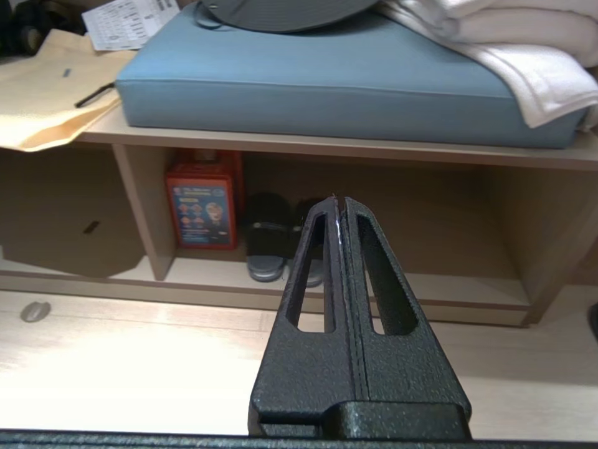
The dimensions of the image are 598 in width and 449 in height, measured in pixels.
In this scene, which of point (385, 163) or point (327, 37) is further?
point (385, 163)

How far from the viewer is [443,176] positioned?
3.798 feet

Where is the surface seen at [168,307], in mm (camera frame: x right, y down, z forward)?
(-291, 184, 908)

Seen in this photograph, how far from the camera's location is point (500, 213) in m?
1.00

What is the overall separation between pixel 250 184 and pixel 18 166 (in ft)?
2.20

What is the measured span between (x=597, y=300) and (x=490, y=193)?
0.35 m

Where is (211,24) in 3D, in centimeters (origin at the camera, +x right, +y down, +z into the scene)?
(-15.8, -36.4, 73.9)

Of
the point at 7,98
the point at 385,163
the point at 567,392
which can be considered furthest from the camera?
the point at 385,163

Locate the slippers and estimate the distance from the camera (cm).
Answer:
[268, 240], 92.7 cm

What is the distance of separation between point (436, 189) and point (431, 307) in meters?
0.39

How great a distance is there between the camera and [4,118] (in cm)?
63.2

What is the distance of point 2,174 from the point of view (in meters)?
1.13

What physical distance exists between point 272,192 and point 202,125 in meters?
0.46

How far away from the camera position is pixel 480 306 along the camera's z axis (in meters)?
0.85

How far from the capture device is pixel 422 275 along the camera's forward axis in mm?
895

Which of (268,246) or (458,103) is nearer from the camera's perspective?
(458,103)

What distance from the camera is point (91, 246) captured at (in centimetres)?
94.5

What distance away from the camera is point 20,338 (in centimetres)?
84.5
